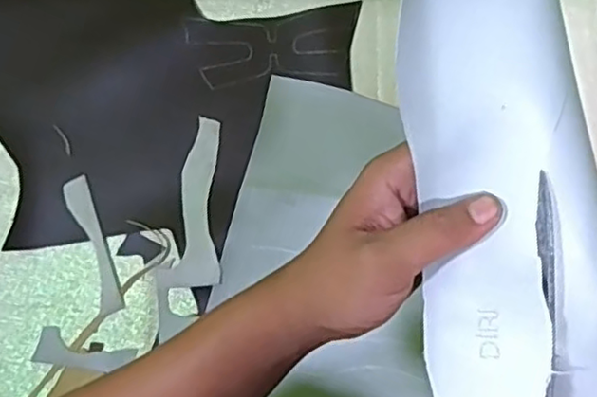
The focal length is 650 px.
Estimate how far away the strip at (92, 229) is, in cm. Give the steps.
Endpoints: (72, 179), (114, 313)
Physical size ≈ 16.1 cm
Size in the image = sqrt((114 - 72)^2 + (313 - 179)^2) = 140 px
Depth = focal length * physical size / size in the image = 650 * 16.1 / 140 = 74.8 cm
